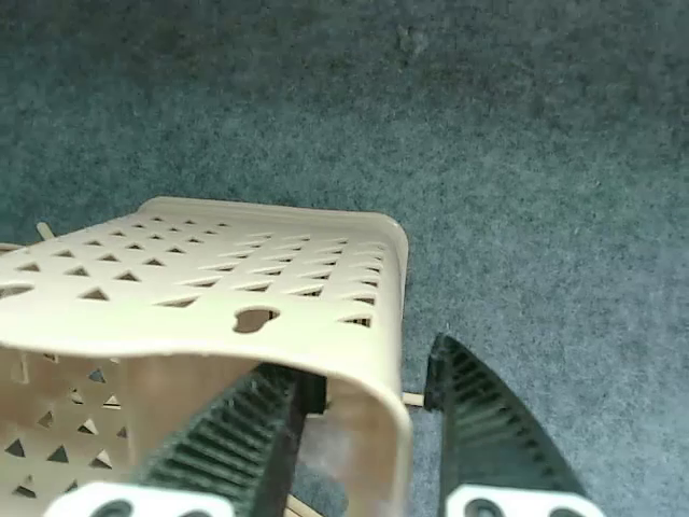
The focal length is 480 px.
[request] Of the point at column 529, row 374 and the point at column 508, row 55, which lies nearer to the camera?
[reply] The point at column 529, row 374
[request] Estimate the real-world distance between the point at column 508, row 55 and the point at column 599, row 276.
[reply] Approx. 14.4 cm
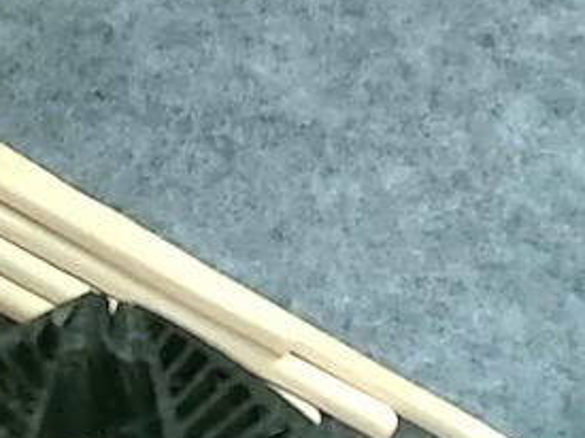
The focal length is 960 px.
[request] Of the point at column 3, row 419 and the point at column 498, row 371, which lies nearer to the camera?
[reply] The point at column 3, row 419
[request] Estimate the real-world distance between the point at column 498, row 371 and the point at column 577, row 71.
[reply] Approx. 6.3 cm
